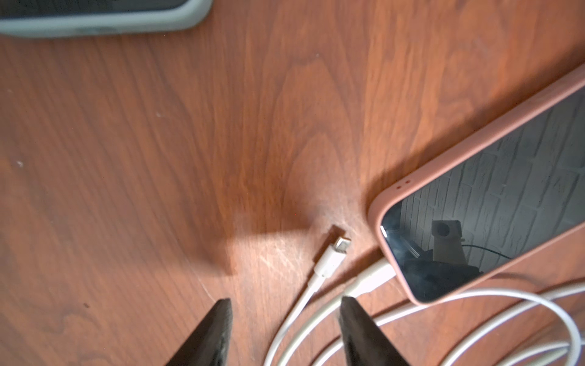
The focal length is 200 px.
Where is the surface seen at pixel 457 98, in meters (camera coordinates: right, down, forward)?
(0.074, -0.036, 0.090)

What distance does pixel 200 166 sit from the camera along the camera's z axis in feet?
0.290

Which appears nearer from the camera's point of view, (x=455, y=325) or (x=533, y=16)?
(x=533, y=16)

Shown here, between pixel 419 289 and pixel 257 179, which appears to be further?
pixel 419 289

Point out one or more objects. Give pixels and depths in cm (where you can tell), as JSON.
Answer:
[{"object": "charging cable", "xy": [369, 280]}, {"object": "phone", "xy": [490, 205], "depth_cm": 10.3}]

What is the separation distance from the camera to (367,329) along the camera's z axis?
71 millimetres

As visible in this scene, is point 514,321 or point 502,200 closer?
point 502,200

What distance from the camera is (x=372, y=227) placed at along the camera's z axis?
10.2 centimetres

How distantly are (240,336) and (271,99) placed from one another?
0.128 metres

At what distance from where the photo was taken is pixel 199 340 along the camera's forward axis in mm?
68

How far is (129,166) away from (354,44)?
10.1cm

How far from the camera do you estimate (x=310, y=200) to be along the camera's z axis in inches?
3.90

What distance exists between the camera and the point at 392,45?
0.080 metres

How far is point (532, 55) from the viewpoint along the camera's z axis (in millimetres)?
87

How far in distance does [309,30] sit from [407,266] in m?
0.114

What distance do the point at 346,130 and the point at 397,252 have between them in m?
0.065

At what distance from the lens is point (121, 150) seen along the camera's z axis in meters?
0.083

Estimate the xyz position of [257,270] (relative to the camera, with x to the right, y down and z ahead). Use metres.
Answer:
(-0.017, 0.042, 0.110)
